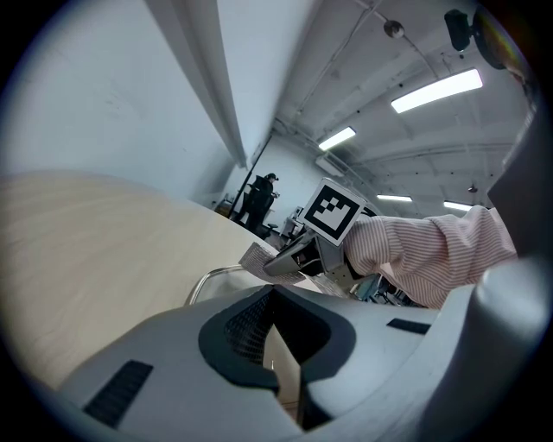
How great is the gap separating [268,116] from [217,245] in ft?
9.104

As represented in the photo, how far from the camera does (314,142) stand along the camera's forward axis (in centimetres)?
328.4

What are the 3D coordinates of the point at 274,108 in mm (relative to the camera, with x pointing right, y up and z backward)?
(17, 2288, -2250)

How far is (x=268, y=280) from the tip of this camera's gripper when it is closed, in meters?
0.155

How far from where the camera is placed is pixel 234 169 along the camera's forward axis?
2864mm

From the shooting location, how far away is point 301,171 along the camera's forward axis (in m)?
4.265

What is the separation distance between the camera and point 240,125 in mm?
1231

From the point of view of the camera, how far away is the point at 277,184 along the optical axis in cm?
423.5

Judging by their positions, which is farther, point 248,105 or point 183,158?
point 248,105

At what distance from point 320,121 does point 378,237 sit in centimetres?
364.9

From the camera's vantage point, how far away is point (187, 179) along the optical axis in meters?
1.134

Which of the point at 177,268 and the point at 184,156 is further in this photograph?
the point at 184,156

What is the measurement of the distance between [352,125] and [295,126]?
155.0 cm

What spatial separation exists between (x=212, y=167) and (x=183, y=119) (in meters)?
1.028

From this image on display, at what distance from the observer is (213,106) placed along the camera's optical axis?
0.815m

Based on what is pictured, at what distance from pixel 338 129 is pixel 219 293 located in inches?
149.07

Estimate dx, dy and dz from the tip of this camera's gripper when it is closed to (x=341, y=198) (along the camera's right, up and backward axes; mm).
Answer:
(75, 77, -37)

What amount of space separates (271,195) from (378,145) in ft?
10.110

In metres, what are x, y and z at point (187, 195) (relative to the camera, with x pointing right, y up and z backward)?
(-0.957, 0.250, -1.299)

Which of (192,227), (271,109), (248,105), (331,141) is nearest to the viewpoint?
(192,227)

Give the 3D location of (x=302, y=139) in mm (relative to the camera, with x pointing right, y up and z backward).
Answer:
(909, 2440, -3645)

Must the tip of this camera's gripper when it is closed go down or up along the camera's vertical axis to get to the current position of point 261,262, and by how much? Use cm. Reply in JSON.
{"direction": "down", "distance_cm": 3.1}

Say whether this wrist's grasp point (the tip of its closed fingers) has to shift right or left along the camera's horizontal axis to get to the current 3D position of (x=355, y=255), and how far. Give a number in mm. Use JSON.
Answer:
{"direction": "right", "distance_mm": 99}

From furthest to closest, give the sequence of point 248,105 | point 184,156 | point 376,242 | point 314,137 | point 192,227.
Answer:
point 314,137 → point 248,105 → point 184,156 → point 192,227 → point 376,242

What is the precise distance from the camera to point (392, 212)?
4572mm

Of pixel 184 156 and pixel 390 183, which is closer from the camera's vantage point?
pixel 184 156

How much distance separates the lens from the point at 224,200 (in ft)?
10.751
